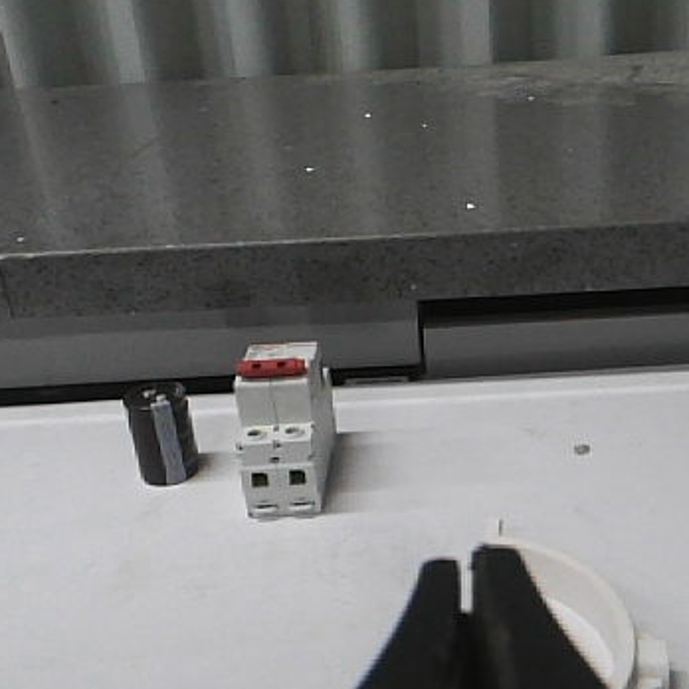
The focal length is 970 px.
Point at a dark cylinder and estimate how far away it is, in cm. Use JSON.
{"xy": [157, 406], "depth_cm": 47.2}
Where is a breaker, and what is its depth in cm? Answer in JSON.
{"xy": [284, 381], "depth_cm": 44.8}
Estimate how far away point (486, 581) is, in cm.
10.5
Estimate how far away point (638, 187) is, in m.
0.59
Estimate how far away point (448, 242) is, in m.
0.53
